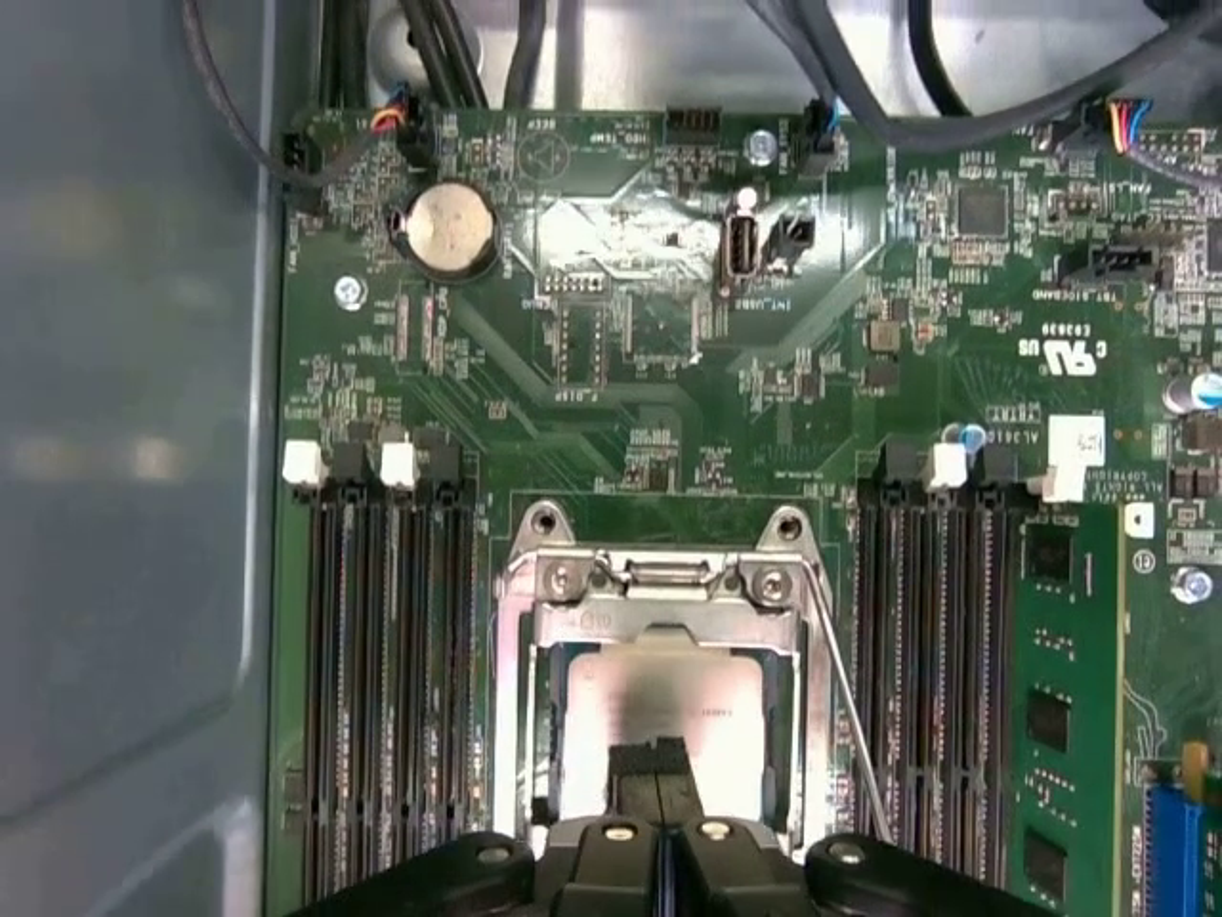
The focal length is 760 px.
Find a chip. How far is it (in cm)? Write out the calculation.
Position in the image: (982, 211)
Opposite edges: (957, 211), (1007, 211)
Apparent span = 1007 - 957 = 50 px
Actual span ≈ 1.1 cm
Depth = focal length · actual span / apparent span = 760 · 1.1 / 50 = 16.7 cm
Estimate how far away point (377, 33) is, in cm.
19.3
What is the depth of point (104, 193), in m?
0.120
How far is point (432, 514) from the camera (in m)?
0.171
